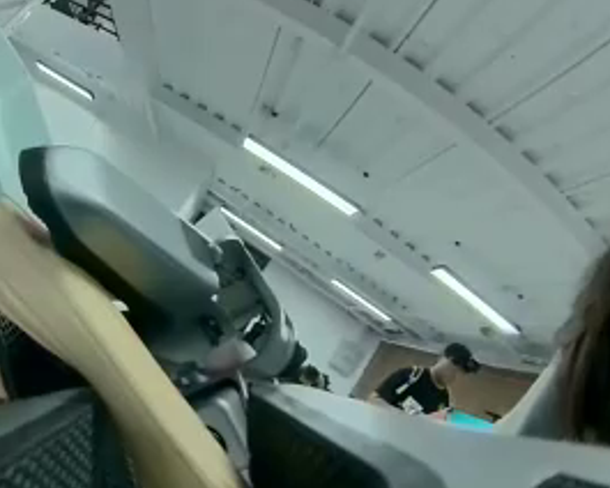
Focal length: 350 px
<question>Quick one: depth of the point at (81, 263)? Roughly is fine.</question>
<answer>3 inches.</answer>
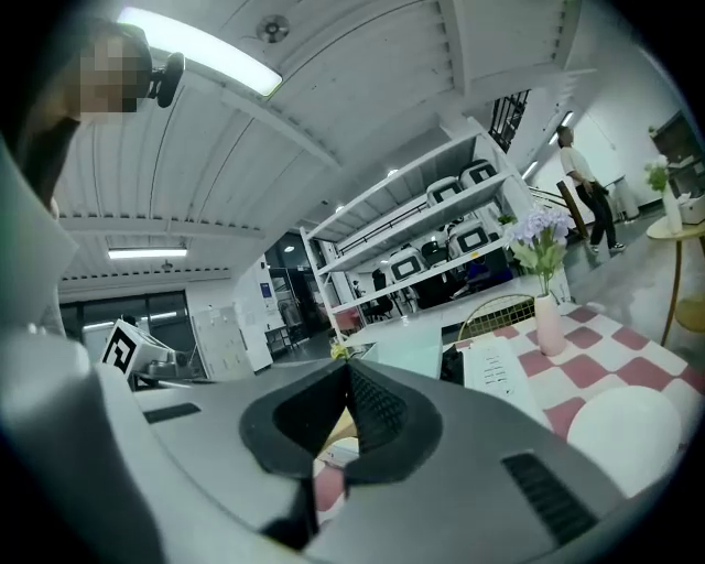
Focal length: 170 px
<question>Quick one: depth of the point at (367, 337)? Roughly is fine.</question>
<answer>62 inches.</answer>
